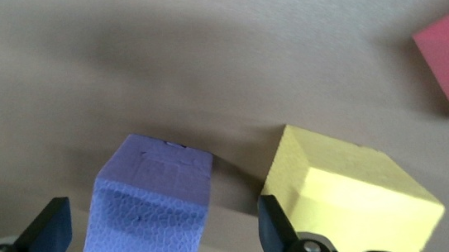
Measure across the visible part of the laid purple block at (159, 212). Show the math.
True span: about 5.7 cm
Opposite edges: (92, 199), (204, 222)
Apparent span = sqrt((204 - 92)^2 + (222 - 199)^2) = 114 px
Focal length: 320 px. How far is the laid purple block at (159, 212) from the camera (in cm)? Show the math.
Depth = focal length * true span / apparent span = 320 * 5.7 / 114 = 16.0 cm
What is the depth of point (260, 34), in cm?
19.0
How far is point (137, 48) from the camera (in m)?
0.201
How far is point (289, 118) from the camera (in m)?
0.199
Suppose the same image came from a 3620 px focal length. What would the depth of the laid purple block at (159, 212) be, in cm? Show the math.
Depth = focal length * true span / apparent span = 3620 * 5.7 / 114 = 181.0 cm
